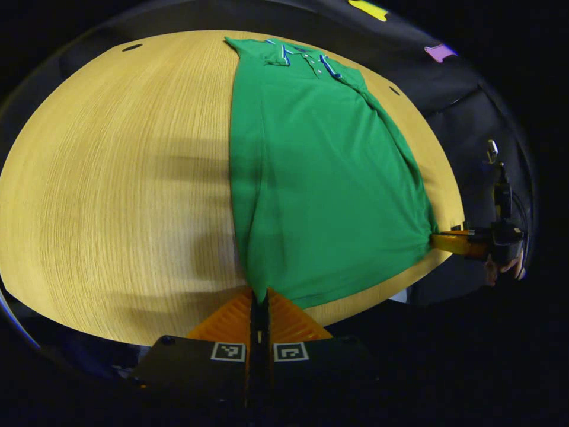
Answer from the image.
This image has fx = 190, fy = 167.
Query: Any green shirt in view? Answer in JSON.
Result: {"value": true}
Query: Say the depth of the big round wooden table at (111, 178). [millimeters] Answer in JSON.
Result: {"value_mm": 104}
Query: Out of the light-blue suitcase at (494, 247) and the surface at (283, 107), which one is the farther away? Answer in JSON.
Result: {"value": null}
